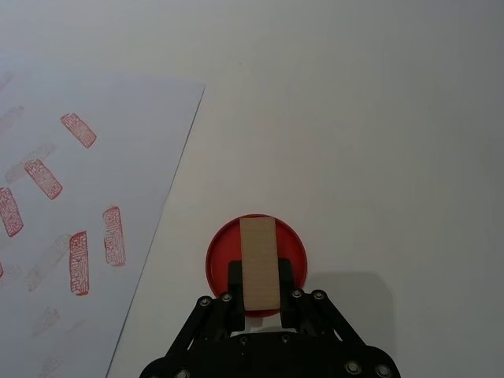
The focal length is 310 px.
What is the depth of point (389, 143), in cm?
23.7
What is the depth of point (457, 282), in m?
0.199
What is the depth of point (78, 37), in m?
0.285
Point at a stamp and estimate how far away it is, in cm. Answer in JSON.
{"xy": [259, 264], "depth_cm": 15.7}
